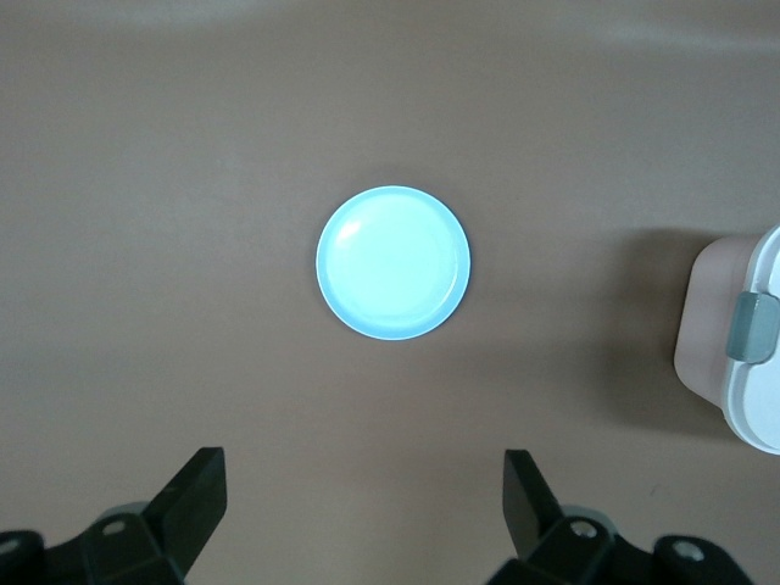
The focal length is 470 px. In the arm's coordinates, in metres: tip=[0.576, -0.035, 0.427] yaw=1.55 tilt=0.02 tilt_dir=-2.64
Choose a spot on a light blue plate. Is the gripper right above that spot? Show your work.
Light blue plate: pixel (393, 262)
Where the gripper would land: (389, 323)
Error right in the image ≈ 0.005 m
Error up in the image ≈ 0.075 m
Image right, in the arm's axes = (cos(yaw), sin(yaw)) = (cos(1.55), sin(1.55)) = (0.021, 1.000)
Image up, in the arm's axes = (-sin(yaw), cos(yaw)) = (-1.000, 0.021)
Move = error right × image right + error up × image up = 0.005 × (0.021, 1.000) + 0.075 × (-1.000, 0.021) = (-0.075, 0.007) m
New position = tip + move = (0.576, -0.035) + (-0.075, 0.007) = (0.501, -0.028) m
Distance to move = √((-0.075)² + 0.007²) = 0.075 m
Lined up (within 0.02 m)? 0.075 ≥ 0.02, so no
